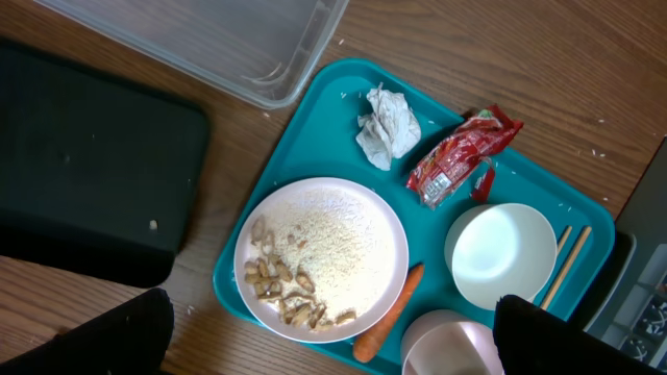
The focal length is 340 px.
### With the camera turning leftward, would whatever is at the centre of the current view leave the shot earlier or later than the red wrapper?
later

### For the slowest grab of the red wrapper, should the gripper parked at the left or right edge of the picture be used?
left

